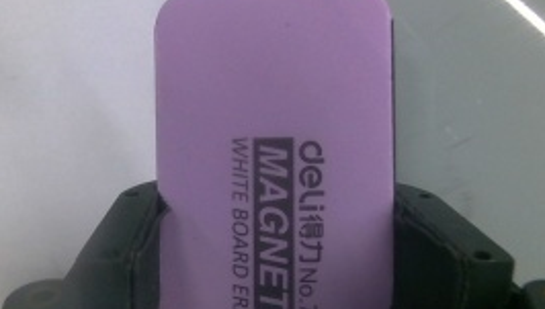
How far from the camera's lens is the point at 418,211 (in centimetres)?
8.0

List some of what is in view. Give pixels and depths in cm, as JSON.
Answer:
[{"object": "purple eraser", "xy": [271, 197], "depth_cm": 8.1}]

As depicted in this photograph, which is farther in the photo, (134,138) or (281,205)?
(134,138)

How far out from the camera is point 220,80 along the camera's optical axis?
85 mm

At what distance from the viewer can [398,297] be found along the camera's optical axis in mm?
81

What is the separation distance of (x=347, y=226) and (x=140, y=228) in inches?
1.44

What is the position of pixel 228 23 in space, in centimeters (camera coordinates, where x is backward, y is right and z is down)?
(-8.6, -0.9, -2.5)

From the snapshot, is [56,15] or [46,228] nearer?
[46,228]

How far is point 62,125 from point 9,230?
2.56 inches

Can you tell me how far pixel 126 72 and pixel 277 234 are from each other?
219mm

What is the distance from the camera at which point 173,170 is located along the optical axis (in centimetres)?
8.3

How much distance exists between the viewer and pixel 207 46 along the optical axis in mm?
86

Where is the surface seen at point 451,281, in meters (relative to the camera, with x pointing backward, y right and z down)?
(-0.069, 0.027, 0.019)

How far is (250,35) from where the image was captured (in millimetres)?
86

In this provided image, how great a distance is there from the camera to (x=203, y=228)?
0.265ft

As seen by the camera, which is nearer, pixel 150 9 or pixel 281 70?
pixel 281 70

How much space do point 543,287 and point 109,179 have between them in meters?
0.197

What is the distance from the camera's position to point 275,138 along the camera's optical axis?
3.27 inches
